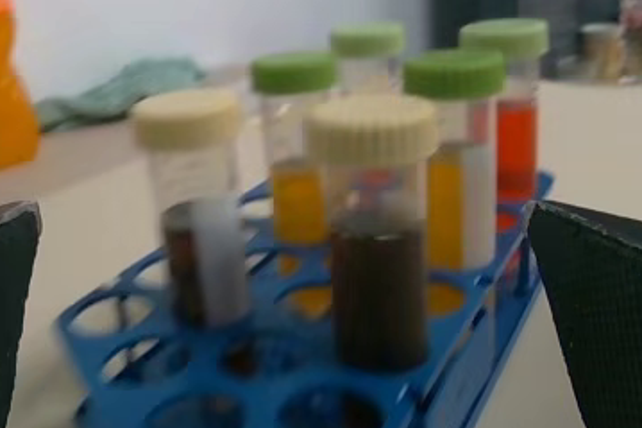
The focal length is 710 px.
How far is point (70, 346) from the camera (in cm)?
23.1
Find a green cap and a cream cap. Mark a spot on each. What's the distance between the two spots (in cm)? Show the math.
Green cap: pixel (456, 72), depth ≈ 23.0 cm
Cream cap: pixel (356, 129), depth ≈ 17.7 cm
Difference in the image plane ≈ 4.8 cm
Depth difference = 23.0 − 17.7 = 5.3 cm
Distance = √(difference in the image plane² + depth difference²) = √(4.8² + 5.3²) = 7.2 cm
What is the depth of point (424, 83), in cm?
23.7
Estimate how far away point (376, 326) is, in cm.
19.5
